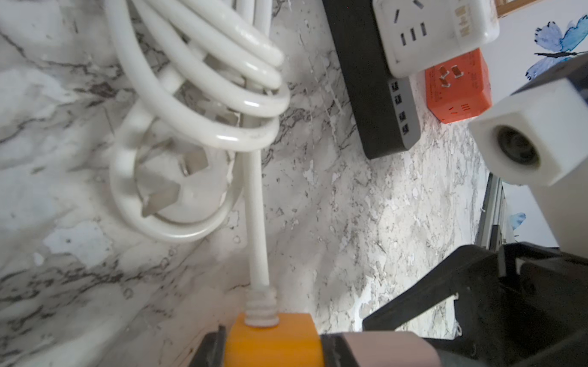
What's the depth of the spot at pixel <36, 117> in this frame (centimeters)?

Approx. 7.9 centimeters.

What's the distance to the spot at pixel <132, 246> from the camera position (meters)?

Approx. 0.096 meters.

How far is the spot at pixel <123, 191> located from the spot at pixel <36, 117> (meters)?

Approx. 0.031 meters.

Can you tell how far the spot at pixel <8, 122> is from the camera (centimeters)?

Approx. 7.5 centimeters.

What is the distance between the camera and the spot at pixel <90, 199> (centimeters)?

Approx. 8.8 centimeters.

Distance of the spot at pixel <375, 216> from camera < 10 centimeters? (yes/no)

No.

